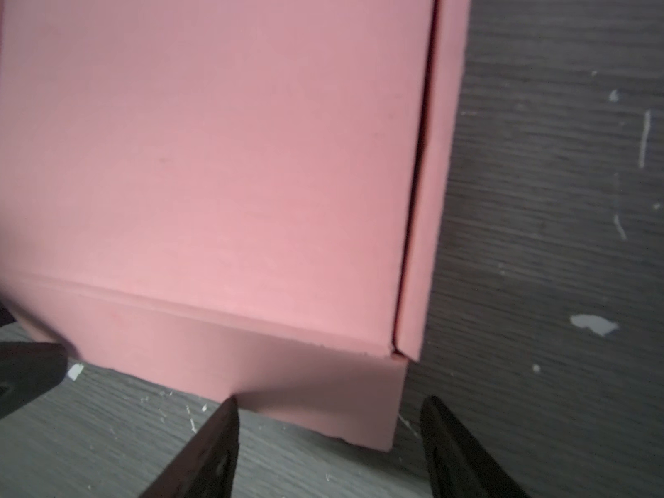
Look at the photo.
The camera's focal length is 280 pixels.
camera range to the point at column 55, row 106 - 8.8 cm
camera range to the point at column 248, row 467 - 12.1 cm
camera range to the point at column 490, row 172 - 9.9 cm
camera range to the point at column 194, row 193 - 7.6 cm
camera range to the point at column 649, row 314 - 8.8 cm
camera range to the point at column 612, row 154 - 9.0 cm
